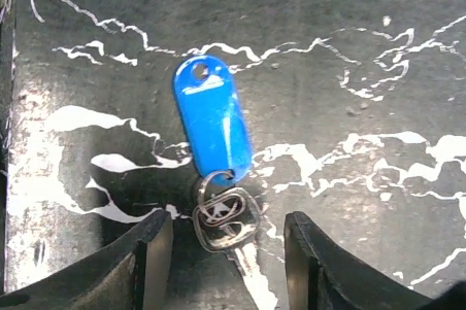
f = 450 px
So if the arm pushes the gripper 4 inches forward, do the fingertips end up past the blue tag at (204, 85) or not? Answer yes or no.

yes

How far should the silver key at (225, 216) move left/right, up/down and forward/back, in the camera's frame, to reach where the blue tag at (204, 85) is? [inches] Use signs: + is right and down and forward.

[-0.3, -1.9, -0.2]

